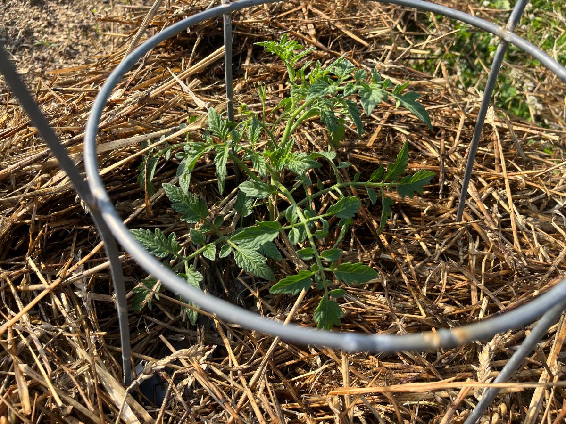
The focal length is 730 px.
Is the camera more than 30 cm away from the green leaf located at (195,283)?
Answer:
yep
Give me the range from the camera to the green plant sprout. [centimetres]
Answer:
Depth: 62.5 cm.
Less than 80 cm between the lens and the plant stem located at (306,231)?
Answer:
yep
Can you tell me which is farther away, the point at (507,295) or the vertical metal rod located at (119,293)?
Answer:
The point at (507,295), it's more distant.
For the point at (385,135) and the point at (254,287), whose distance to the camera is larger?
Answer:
My answer is the point at (385,135).
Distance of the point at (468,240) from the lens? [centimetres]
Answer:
About 72.1 cm from the camera.
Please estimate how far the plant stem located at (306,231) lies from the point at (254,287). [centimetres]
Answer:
About 11.4 cm, straight-line.
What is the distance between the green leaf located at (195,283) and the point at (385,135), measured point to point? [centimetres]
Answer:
Roughly 29.8 cm in a straight line.
